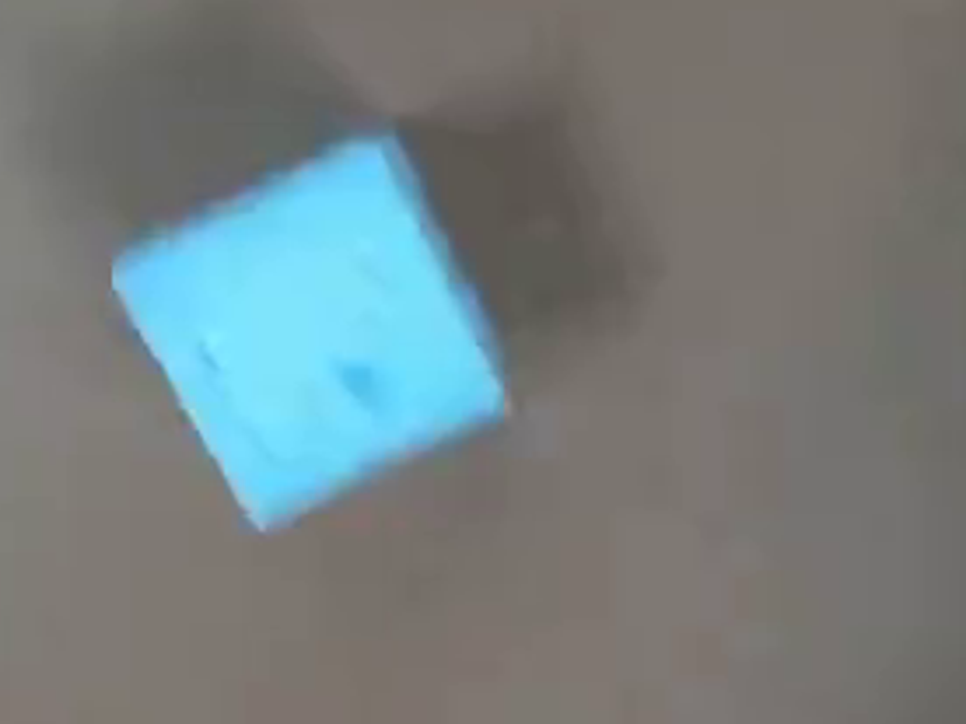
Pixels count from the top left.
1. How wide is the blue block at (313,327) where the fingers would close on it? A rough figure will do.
0.06 m
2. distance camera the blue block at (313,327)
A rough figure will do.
0.27 m
